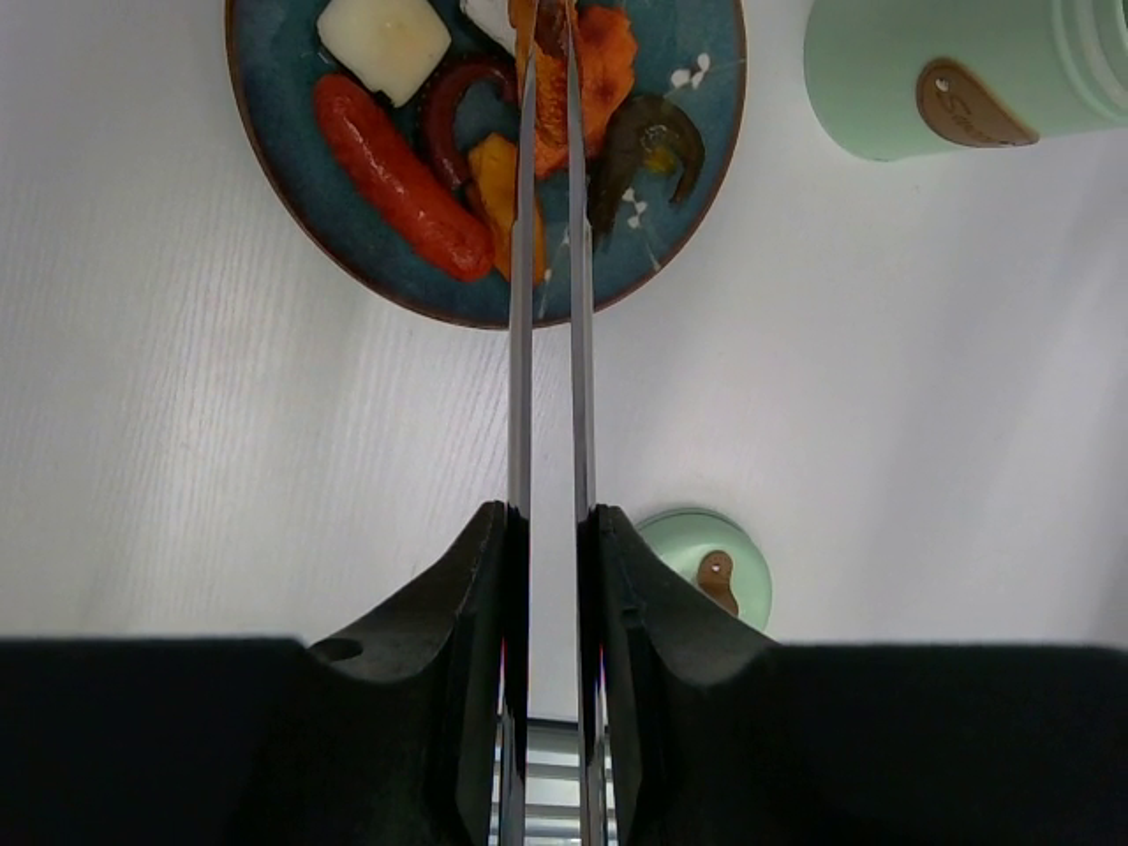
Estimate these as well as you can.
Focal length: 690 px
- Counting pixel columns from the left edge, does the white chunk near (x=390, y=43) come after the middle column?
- No
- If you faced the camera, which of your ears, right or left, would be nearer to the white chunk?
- Right
